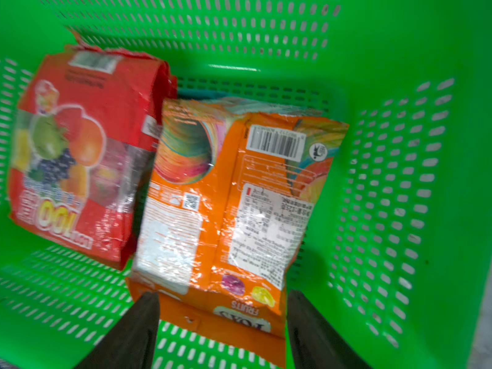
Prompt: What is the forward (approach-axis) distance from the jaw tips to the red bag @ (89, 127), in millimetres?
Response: 100 millimetres

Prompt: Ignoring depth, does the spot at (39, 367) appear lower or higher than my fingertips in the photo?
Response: lower

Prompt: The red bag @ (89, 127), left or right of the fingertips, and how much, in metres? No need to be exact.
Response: 0.11 metres left

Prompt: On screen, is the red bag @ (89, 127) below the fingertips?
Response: no

